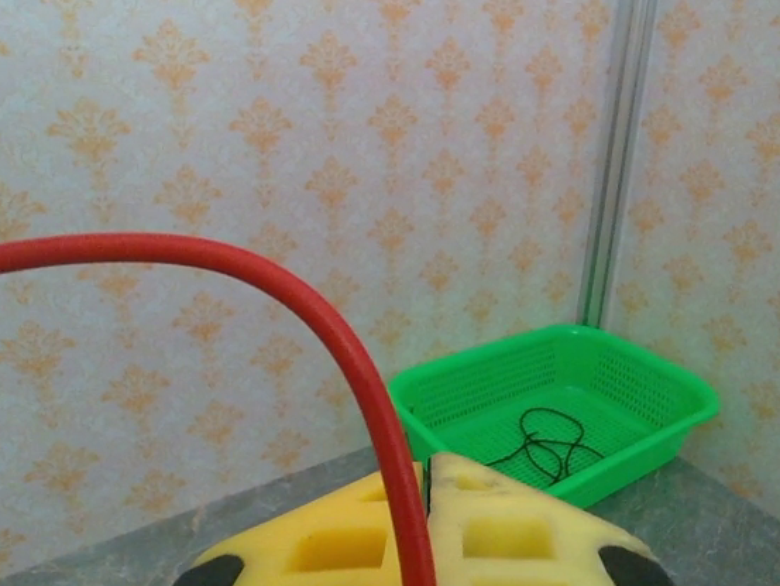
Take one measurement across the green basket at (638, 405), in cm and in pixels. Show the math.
Physical size: about 33.3 cm
Opposite edges: (415, 367), (680, 445)
Size in the image = sqrt((680 - 415)^2 + (445 - 367)^2) = 276 px
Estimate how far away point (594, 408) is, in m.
0.808
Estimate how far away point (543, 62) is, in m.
0.683
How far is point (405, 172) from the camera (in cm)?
63.0
